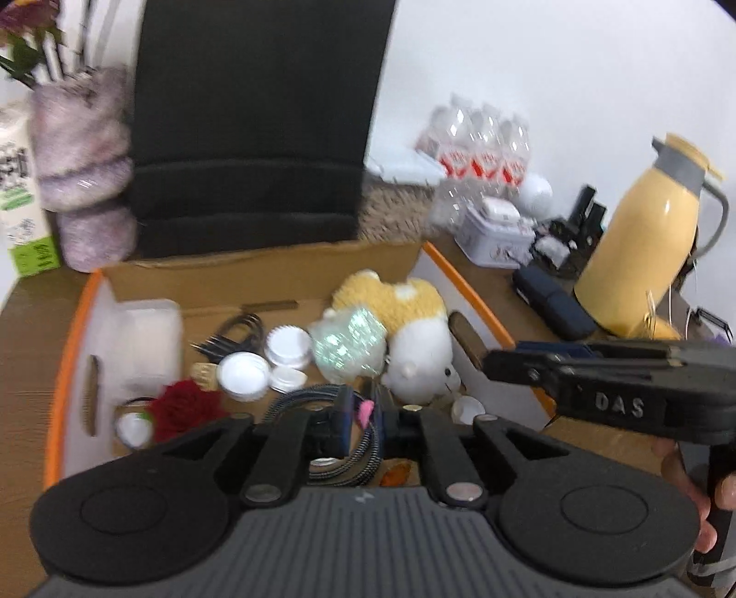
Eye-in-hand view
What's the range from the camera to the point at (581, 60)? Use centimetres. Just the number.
40
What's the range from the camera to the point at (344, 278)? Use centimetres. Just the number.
35
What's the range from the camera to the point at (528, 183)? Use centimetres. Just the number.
52
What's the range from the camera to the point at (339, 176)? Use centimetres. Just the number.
36
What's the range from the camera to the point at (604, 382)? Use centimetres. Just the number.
11
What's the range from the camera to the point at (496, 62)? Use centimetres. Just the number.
40
